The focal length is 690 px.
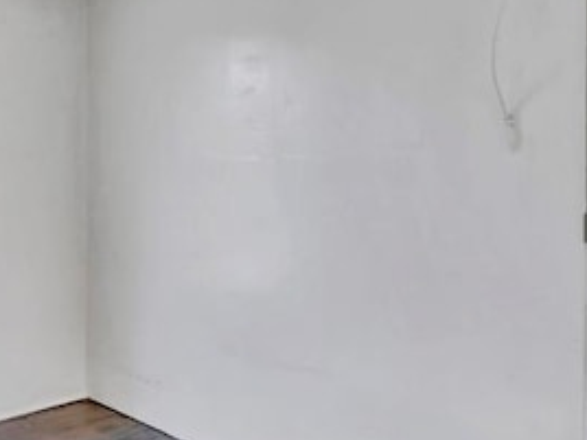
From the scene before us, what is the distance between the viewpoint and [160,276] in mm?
3049

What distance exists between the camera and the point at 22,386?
3202 millimetres

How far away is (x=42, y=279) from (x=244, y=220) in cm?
119

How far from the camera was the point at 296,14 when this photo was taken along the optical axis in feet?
8.05

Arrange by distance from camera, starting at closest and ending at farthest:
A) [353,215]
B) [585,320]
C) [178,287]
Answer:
[585,320] → [353,215] → [178,287]

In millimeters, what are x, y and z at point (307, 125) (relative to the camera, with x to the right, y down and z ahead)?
(43, -343, 2459)

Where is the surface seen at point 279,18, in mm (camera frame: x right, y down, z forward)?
(-59, -754, 2508)

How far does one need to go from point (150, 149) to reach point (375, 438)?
5.06 feet

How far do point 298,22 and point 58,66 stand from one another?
139cm

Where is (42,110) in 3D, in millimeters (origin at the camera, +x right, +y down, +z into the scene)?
(-1213, -528, 3157)

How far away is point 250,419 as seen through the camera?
272cm

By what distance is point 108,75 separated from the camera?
10.5 ft

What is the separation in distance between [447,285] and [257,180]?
0.85 meters

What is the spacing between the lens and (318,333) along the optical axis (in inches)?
97.8

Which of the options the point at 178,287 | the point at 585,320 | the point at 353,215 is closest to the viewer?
the point at 585,320

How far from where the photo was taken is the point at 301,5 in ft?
7.99

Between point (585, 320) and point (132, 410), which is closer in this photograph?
point (585, 320)

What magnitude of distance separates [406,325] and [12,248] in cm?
188

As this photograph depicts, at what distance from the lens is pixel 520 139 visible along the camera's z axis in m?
2.00

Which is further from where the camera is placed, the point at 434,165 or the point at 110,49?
the point at 110,49

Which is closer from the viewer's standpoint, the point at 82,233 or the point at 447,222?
the point at 447,222

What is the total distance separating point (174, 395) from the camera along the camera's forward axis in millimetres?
3023

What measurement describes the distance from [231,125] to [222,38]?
360 millimetres
